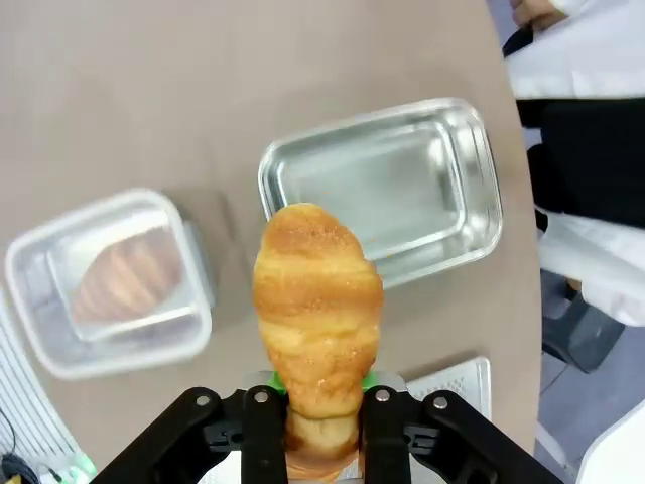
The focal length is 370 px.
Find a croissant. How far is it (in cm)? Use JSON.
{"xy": [317, 304], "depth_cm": 10.2}
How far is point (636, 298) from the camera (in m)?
0.320
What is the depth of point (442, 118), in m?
0.287
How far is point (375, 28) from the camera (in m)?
0.291
